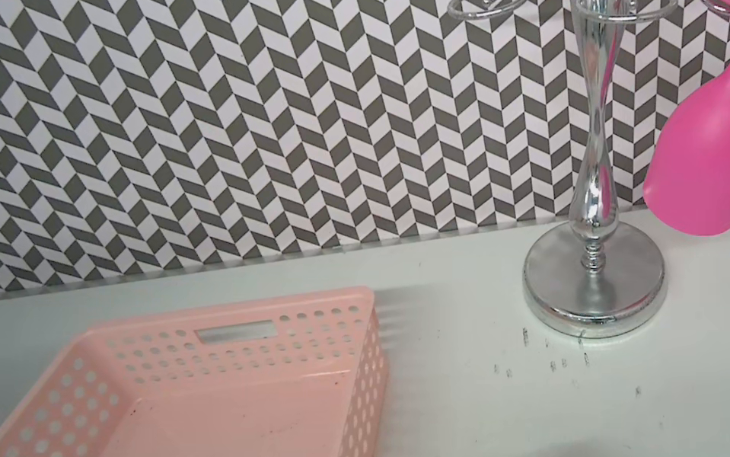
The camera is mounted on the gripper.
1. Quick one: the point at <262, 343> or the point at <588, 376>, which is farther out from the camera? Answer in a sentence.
Of the point at <588, 376> and the point at <262, 343>, the one with the larger depth is the point at <262, 343>.
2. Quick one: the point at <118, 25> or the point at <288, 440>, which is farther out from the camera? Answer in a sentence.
Of the point at <288, 440> and the point at <118, 25>, the one with the larger depth is the point at <118, 25>.
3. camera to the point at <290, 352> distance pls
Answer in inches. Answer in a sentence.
In camera coordinates, the point at <290, 352> has a depth of 19.7 inches.
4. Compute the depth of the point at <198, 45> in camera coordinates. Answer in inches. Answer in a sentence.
From where the picture was taken, the point at <198, 45> is about 21.7 inches away.
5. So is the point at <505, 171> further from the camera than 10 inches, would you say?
yes
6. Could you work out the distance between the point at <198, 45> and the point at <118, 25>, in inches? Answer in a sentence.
The distance separating the point at <198, 45> and the point at <118, 25> is roughly 2.7 inches.
